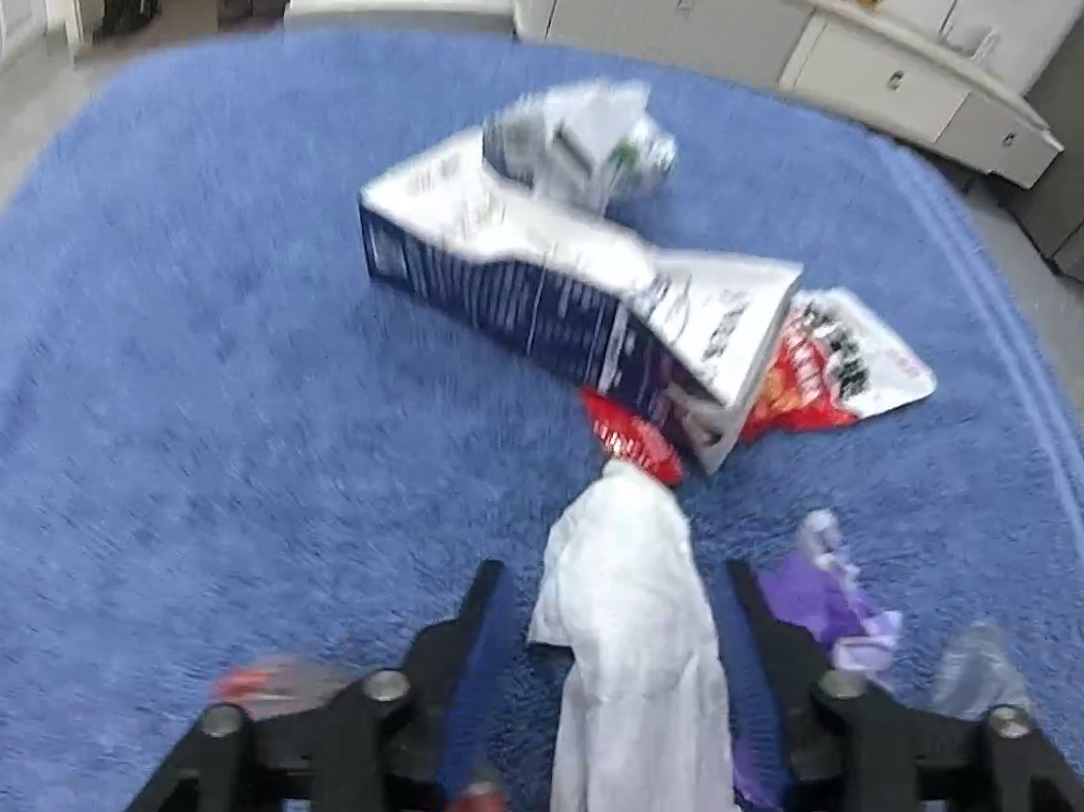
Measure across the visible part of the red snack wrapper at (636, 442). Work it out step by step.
Actual size ≈ 3.4 cm
Endpoints: (585, 411), (682, 470)
Apparent size = √((682 - 585)² + (470 - 411)²) = 114 px
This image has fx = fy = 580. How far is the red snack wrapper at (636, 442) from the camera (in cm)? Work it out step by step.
Depth = focal length × actual size / apparent size = 580 × 3.4 / 114 = 17.3 cm
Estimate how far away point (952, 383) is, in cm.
23.8
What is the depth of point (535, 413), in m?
0.172
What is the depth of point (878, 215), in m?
0.295
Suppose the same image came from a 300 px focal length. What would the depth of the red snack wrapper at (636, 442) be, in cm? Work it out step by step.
Depth = focal length × actual size / apparent size = 300 × 3.4 / 114 = 8.9 cm
